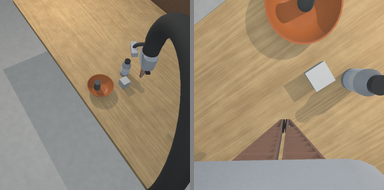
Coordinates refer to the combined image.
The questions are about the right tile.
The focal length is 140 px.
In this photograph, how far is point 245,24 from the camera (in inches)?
11.31

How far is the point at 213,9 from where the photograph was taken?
107.1cm

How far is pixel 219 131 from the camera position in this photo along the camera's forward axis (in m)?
0.337

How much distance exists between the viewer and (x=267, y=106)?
1.052ft

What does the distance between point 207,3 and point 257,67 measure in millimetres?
1127

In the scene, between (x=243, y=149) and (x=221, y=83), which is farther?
(x=243, y=149)

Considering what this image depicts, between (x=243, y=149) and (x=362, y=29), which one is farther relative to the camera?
(x=243, y=149)

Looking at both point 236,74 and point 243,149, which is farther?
point 243,149

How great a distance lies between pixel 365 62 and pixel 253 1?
26.4 centimetres

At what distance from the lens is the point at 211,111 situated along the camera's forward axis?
327mm

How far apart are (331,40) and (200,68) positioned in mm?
288

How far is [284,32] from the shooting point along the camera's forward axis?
0.268 m

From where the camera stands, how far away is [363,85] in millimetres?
217

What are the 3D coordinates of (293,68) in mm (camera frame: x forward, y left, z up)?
(302, -10, 58)

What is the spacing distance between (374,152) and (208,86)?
425mm

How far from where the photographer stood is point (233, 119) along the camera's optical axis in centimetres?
32.9

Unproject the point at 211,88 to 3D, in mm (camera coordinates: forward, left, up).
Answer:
(316, 172, 16)
